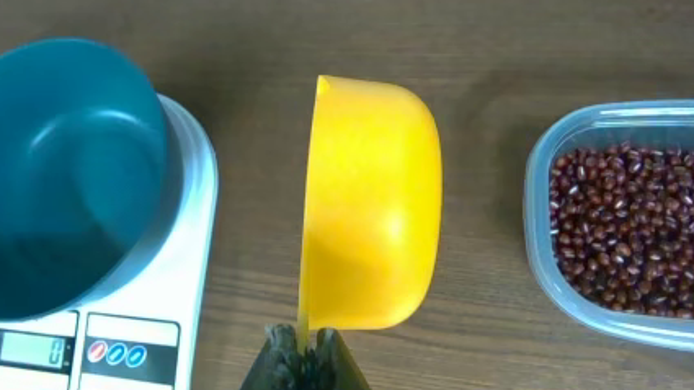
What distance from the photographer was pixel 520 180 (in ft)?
1.158

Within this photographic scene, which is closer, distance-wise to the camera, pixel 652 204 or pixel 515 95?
pixel 652 204

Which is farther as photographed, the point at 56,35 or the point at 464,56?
the point at 56,35

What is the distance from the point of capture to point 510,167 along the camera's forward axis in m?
0.356

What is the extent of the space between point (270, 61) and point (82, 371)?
0.254 metres

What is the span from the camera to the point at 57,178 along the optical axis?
13.99 inches

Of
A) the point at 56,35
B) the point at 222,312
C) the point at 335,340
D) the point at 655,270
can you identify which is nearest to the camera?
the point at 335,340

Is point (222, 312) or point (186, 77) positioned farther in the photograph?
point (186, 77)

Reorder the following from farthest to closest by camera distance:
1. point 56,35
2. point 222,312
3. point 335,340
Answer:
point 56,35 → point 222,312 → point 335,340

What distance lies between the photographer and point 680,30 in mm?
365

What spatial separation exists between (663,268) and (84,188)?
352mm

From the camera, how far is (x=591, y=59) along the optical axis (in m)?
0.367

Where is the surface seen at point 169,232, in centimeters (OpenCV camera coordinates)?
(-10.7, 2.2, 31.4)

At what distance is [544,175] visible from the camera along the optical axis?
0.916 feet

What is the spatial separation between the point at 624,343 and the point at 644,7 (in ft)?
0.745

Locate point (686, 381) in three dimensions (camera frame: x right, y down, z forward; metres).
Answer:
(0.187, 0.102, 0.312)

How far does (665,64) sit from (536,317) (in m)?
0.191

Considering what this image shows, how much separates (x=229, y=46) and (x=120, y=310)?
0.700 ft

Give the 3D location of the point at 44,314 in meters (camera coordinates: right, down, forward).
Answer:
(-0.154, 0.061, 0.263)

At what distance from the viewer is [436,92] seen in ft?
1.238

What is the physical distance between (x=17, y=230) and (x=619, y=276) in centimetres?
36.7

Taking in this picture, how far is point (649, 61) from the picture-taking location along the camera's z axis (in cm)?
36.2

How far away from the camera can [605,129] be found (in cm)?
28.8
